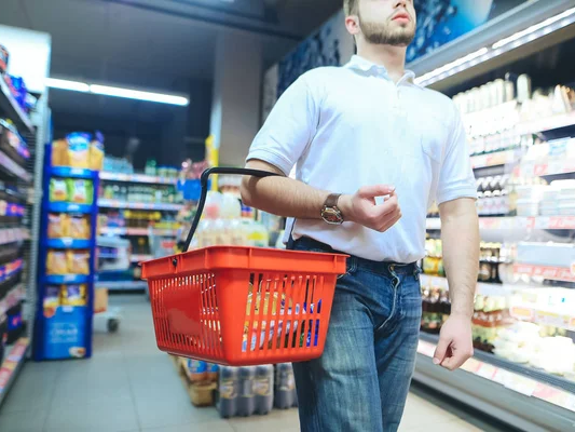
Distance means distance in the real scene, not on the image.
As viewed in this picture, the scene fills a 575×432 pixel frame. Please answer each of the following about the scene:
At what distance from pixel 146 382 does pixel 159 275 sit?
2930 millimetres

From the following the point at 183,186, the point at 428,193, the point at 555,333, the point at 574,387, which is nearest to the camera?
the point at 428,193

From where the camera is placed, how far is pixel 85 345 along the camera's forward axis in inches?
167

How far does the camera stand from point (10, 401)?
10.3 feet

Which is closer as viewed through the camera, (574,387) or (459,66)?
(574,387)

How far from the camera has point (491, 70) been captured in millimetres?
3198

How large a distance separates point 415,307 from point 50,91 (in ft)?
39.5

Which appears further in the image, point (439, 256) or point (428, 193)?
point (439, 256)

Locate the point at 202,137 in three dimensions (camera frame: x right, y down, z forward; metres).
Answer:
(-1.63, -1.50, 9.36)

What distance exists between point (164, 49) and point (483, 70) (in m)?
6.50

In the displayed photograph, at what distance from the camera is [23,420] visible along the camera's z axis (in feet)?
9.34

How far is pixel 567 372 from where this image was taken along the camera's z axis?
2.58 metres

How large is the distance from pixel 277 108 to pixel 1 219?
259 cm

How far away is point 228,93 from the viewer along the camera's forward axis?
282 inches

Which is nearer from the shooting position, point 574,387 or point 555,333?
point 574,387

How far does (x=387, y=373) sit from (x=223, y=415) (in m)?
2.13

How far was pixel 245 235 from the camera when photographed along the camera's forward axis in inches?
115

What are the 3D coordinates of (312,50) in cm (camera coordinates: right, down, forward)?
(29, -195, 573)

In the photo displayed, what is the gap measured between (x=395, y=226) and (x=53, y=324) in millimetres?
3842

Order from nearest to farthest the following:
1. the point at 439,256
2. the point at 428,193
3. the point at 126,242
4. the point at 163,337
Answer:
the point at 163,337
the point at 428,193
the point at 439,256
the point at 126,242

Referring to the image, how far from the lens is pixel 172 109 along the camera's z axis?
11.6 metres

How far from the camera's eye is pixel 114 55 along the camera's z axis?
29.3 feet

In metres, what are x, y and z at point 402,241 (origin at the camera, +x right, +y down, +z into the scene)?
(0.27, 0.06, 1.12)
